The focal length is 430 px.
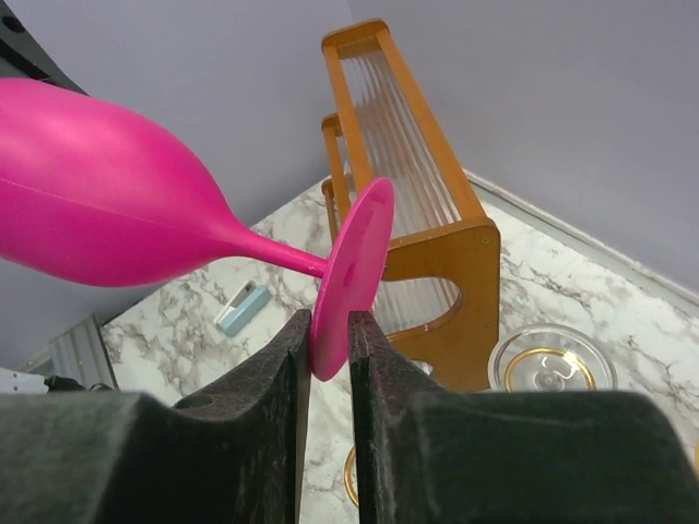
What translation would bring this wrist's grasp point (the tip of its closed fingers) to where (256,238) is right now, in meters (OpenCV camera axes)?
(-0.030, -0.028, 0.018)

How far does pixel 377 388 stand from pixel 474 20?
684mm

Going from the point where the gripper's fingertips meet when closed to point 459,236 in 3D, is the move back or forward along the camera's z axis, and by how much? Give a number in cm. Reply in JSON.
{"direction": "forward", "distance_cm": 19.7}

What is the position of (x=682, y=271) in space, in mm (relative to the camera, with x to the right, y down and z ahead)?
(455, 10, 584)

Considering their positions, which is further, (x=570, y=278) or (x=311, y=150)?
(x=311, y=150)

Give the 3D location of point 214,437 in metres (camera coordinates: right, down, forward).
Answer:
(-0.014, 0.018, 0.045)

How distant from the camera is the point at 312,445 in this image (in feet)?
1.880

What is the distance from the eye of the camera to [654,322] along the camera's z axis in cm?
56.6

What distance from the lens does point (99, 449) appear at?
1.24 inches

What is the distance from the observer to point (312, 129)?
92.7 cm

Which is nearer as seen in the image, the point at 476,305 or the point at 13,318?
the point at 476,305

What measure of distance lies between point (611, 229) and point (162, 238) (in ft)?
2.203

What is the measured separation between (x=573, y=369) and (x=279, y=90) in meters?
0.761

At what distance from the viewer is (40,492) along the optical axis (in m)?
0.030

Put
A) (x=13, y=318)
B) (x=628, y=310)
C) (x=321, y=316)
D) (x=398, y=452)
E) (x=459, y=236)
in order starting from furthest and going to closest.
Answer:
(x=13, y=318) > (x=628, y=310) > (x=459, y=236) > (x=321, y=316) > (x=398, y=452)

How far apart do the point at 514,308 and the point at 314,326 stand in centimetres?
55.8

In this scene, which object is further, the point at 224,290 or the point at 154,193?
the point at 224,290

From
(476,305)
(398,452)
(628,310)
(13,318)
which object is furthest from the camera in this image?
(13,318)

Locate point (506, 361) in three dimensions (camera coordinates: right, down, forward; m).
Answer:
(0.097, 0.061, 0.268)

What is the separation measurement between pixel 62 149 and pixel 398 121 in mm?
446

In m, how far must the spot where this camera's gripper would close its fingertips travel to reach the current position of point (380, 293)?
0.557

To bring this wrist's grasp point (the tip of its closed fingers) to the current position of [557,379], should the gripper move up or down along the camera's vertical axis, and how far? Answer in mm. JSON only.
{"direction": "down", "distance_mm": 51}

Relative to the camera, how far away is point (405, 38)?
76.8 centimetres

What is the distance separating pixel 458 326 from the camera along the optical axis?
44.1 centimetres

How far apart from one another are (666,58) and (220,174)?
72.4 centimetres

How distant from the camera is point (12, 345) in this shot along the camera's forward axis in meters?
0.793

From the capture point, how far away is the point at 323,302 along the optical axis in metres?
0.135
